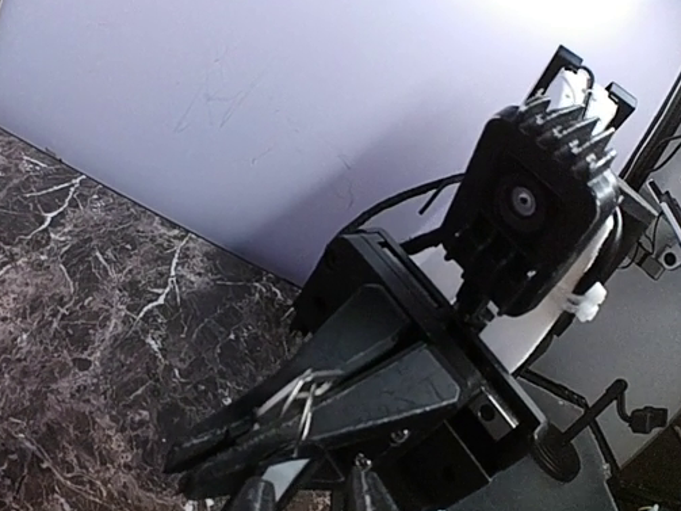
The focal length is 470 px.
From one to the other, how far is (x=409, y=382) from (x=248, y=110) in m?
0.552

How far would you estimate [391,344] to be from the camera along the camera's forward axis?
136 mm

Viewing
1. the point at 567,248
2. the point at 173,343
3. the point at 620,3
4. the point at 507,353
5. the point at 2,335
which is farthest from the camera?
the point at 620,3

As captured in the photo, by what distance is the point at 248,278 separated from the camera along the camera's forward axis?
23.03 inches

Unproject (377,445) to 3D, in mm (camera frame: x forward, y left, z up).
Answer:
(140, -12, -60)

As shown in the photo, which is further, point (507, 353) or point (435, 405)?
point (507, 353)

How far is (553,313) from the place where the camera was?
0.136 meters

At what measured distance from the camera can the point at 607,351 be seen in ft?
3.154

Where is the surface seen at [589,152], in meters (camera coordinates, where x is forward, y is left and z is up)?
(0.090, -0.055, 0.022)

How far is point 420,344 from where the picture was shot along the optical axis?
135 millimetres

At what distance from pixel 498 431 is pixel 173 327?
369 millimetres

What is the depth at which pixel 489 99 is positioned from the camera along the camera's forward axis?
585 millimetres

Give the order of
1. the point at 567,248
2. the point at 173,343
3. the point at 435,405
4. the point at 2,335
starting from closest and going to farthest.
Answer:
the point at 567,248 → the point at 435,405 → the point at 2,335 → the point at 173,343

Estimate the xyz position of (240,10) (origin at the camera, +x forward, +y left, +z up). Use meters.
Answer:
(0.546, 0.128, 0.324)

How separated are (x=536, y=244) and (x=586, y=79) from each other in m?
0.356

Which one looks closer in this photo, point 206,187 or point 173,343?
point 173,343

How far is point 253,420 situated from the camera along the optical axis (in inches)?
4.31

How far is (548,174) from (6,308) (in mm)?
413

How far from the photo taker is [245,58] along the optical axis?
0.575m

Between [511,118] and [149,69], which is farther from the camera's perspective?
[149,69]

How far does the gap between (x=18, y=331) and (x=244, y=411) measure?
32.2 centimetres

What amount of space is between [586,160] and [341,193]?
1.868 ft

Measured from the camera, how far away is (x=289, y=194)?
65.4 centimetres
